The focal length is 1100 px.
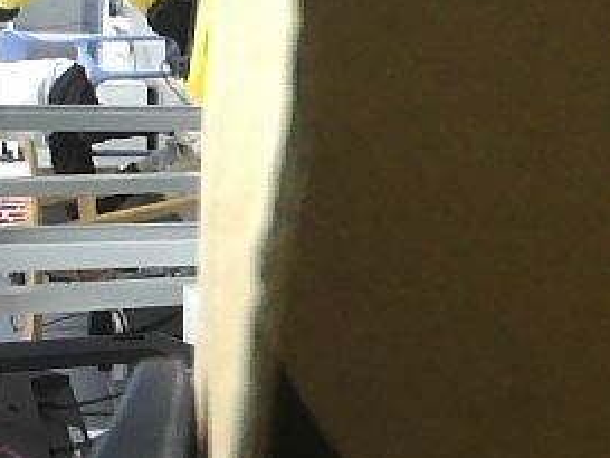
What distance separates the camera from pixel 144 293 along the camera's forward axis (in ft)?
7.380

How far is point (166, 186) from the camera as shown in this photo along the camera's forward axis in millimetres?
3190

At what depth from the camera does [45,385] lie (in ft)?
5.968

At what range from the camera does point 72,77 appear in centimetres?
349.8

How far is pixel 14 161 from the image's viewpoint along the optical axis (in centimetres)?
336.9

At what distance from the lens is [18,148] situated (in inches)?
133.13

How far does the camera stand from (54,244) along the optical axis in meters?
1.934

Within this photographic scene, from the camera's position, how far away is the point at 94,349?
1.817 metres

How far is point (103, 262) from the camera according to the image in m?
2.000
